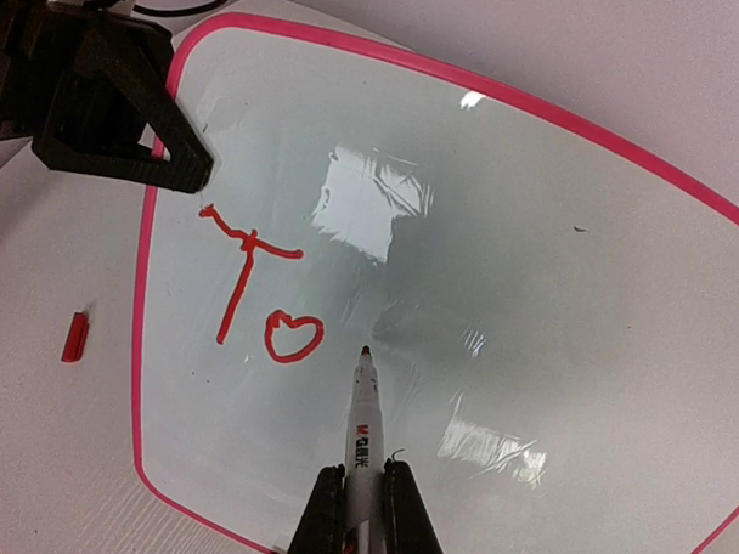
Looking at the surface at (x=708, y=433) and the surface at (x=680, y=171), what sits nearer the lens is the surface at (x=680, y=171).
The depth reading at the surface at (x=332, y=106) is 147 mm.
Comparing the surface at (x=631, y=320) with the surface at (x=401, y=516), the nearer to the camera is the surface at (x=401, y=516).
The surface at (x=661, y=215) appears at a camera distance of 134 mm.
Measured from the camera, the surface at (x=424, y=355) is 168 mm away.
